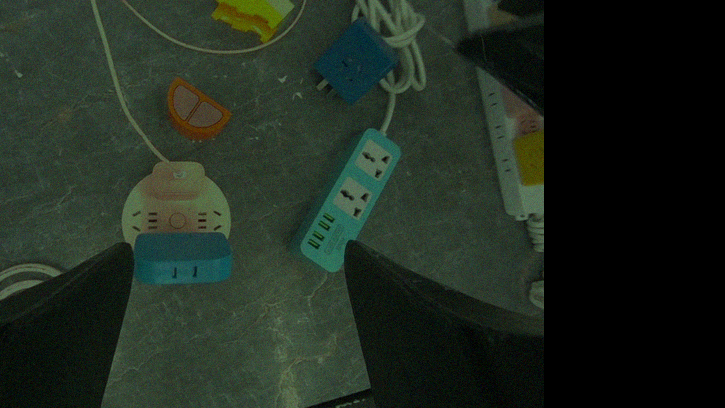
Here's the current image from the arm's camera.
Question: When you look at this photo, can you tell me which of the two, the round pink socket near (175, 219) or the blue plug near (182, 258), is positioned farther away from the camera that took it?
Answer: The round pink socket

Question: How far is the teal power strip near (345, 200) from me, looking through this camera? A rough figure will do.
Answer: Approximately 38 cm

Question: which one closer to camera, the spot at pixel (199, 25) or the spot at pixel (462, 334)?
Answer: The spot at pixel (462, 334)

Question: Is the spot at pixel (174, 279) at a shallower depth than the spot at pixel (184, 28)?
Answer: Yep

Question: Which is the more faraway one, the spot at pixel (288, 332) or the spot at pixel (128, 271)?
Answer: The spot at pixel (288, 332)

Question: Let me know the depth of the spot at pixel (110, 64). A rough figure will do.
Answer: Approximately 36 cm

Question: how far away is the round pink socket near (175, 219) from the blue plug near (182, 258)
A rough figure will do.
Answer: Approximately 11 cm

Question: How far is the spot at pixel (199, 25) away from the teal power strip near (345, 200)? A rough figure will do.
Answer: Approximately 24 cm

